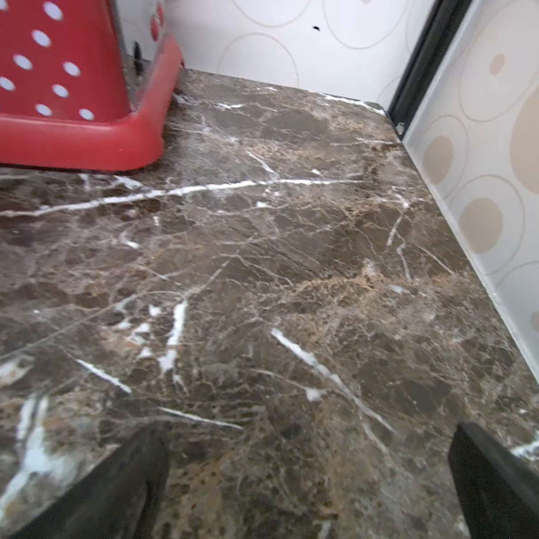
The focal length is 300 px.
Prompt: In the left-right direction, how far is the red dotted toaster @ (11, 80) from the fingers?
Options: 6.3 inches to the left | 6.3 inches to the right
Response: 6.3 inches to the left

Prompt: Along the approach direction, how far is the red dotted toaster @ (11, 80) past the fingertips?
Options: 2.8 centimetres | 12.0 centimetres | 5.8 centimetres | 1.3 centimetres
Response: 12.0 centimetres

